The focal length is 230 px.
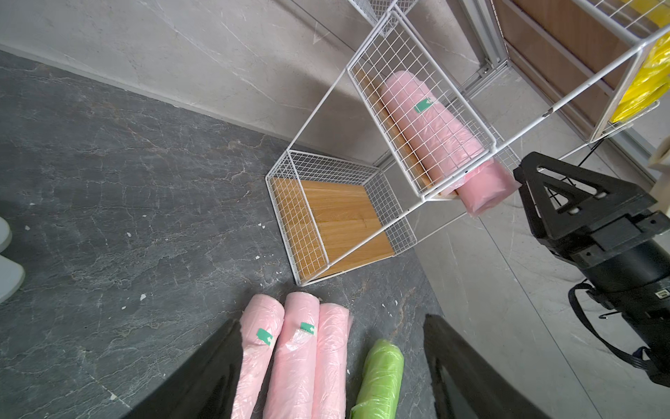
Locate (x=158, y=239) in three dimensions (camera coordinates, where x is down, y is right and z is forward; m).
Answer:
(0.043, -0.209, 0.278)

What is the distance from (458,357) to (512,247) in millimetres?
635

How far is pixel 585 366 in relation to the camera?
0.465 meters

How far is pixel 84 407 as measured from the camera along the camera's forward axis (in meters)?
0.187

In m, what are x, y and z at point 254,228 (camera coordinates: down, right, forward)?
(0.041, -0.126, 0.372)

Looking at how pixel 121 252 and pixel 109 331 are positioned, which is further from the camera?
pixel 121 252

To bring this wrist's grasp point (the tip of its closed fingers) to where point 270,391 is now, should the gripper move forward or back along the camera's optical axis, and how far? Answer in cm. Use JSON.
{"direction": "forward", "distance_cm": 15.7}

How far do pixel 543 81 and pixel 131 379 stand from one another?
0.594 metres

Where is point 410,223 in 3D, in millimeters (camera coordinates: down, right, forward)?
(70, 248, 767)

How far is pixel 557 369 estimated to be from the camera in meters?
0.494

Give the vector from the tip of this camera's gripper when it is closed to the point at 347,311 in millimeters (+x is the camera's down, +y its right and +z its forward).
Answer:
(100, 18, 246)

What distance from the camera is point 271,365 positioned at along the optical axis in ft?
0.943

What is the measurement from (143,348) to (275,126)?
432 millimetres

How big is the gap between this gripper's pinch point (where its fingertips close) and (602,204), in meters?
0.240

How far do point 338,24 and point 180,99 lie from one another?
308 millimetres

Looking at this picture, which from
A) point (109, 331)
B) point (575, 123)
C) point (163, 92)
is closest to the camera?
point (109, 331)

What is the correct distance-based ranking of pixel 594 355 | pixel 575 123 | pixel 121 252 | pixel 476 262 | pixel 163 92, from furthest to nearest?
pixel 476 262
pixel 594 355
pixel 163 92
pixel 575 123
pixel 121 252

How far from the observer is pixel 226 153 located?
0.412 meters

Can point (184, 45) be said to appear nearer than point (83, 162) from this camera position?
No

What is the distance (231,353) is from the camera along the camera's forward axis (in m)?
0.088

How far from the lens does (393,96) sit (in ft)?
0.878

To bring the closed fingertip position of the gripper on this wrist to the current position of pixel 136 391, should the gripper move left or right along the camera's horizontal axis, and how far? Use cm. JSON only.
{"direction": "left", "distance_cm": 17.6}

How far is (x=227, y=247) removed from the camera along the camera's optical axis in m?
0.328

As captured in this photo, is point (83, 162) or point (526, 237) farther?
point (526, 237)

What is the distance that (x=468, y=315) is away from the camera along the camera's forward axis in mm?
623

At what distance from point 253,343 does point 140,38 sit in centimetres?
41.3

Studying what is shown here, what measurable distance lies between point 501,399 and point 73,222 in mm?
356
